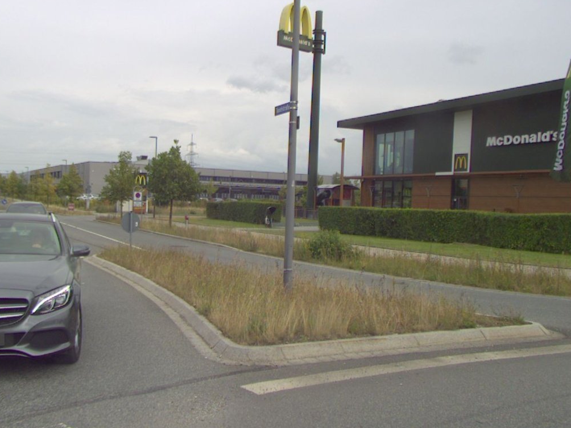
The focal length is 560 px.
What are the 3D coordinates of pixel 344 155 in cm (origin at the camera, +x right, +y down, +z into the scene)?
(372, -365, 3766)

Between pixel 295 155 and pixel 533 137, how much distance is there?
3510 centimetres

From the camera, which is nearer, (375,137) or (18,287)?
(18,287)

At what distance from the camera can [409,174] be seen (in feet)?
164

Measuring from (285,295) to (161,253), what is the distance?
7.41 meters

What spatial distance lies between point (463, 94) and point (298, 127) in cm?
3665

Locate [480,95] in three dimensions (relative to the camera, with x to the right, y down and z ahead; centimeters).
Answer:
(1332, -798, 4186)

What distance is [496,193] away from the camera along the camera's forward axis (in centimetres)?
4286

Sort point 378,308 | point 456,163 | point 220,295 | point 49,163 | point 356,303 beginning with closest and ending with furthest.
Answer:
point 356,303 → point 378,308 → point 220,295 → point 456,163 → point 49,163

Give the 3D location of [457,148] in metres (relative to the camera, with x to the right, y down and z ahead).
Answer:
(12.98, -4.89, 45.94)

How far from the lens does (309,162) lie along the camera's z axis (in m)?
57.1

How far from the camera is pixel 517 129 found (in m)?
41.5

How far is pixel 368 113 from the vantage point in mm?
52341

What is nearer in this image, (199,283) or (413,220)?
(199,283)

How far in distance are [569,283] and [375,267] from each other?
4767 mm

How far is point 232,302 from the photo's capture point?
24.5 ft

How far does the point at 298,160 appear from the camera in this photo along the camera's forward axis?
920cm

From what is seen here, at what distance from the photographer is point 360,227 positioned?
108ft

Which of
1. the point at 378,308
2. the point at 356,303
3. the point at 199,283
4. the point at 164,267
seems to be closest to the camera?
the point at 356,303

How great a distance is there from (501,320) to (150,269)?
6591mm

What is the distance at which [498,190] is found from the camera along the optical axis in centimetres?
4271

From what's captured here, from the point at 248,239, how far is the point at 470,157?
91.3ft

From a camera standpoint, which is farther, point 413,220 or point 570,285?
point 413,220
